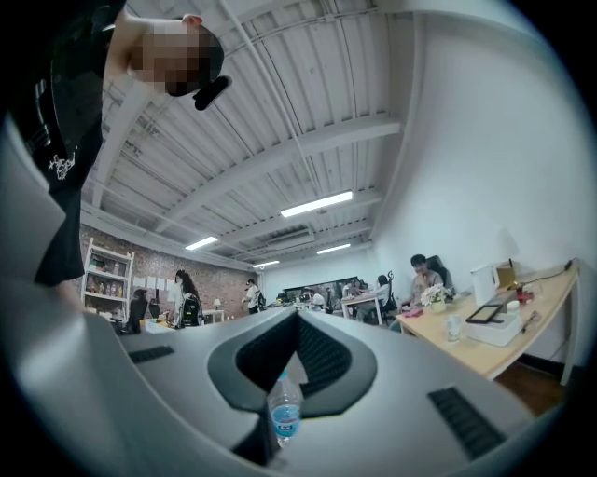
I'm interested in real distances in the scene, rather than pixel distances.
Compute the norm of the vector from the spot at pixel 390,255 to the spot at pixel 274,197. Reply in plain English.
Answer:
The distance is about 3.27m.
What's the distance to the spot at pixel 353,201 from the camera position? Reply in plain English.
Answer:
About 3.04m.
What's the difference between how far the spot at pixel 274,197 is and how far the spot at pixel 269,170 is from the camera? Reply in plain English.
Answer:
Looks like 1.01m.
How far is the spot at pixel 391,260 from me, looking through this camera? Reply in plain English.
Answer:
The depth is 3.33m.
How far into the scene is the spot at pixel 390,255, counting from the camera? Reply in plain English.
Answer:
Roughly 3.35m.
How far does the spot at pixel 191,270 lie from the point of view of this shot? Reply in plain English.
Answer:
Roughly 3.87m.
